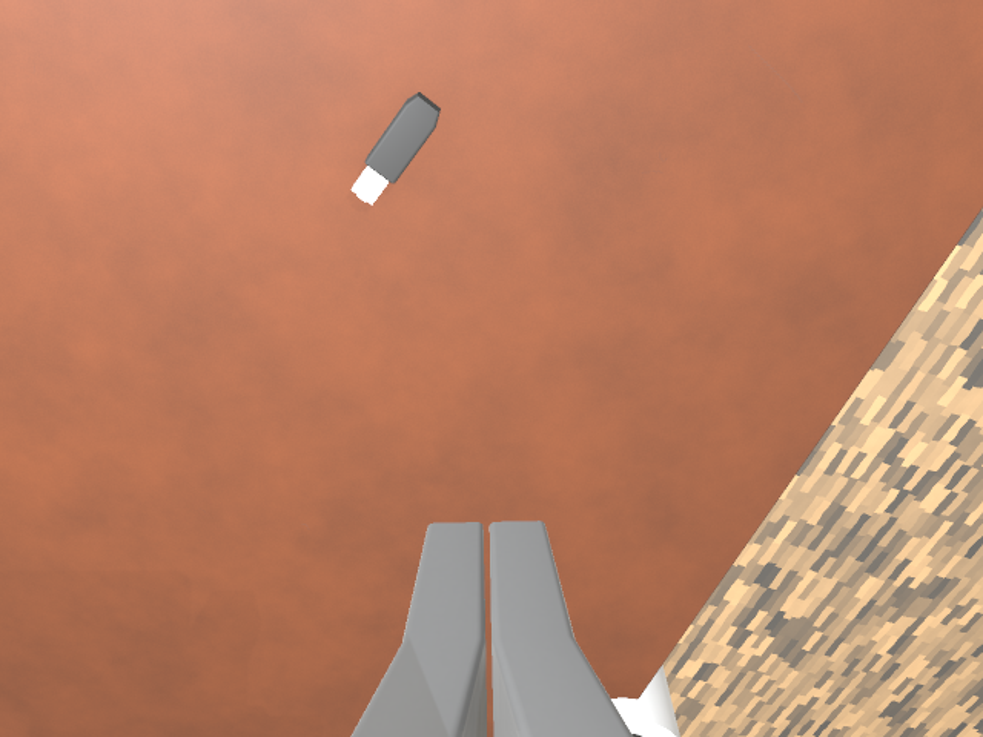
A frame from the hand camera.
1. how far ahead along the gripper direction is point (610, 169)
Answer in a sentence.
The forward offset of point (610, 169) from the gripper's fingertips along the gripper's axis is 27.7cm.
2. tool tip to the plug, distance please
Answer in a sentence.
From the end effector fingertips to the plug it is 26.8cm.
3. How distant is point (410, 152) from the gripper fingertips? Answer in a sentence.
The separation between the fingertips and point (410, 152) measures 26.7cm.
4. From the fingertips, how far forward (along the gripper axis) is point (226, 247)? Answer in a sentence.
The gripper's remaining advance to be level with point (226, 247) is 27.8cm.
